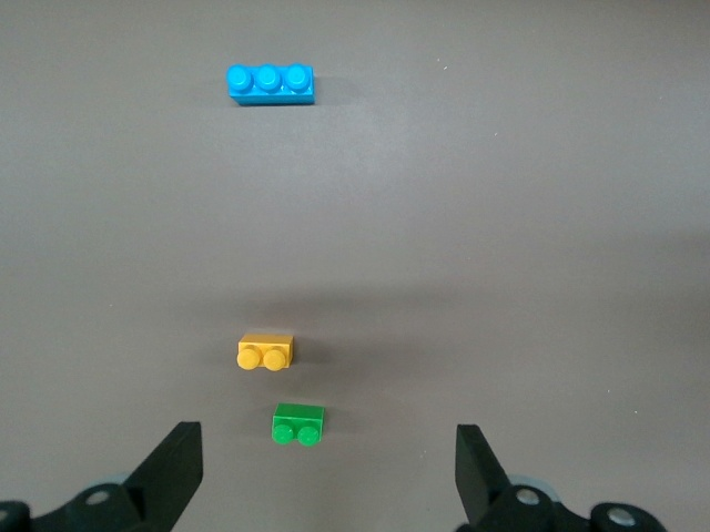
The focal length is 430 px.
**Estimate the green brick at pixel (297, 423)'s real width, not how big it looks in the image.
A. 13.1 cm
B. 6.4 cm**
B

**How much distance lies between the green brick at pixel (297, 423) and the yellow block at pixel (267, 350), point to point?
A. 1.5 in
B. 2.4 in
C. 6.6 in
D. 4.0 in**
D

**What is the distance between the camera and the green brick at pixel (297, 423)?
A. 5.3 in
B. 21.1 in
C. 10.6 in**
B

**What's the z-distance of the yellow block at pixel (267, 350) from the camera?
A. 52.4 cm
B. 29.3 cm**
A

